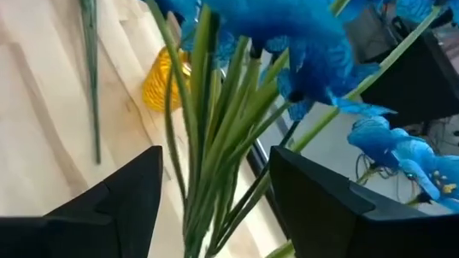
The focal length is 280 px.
**In normalised coordinates running from -1 at the left edge to +1 at the right edge, is the yellow vase at (155,84)'s horizontal coordinate negative or positive?**
Negative

**If this photo were printed and then turned round through a half circle, which side would the yellow vase at (155,84) be on, right or left?**
Right

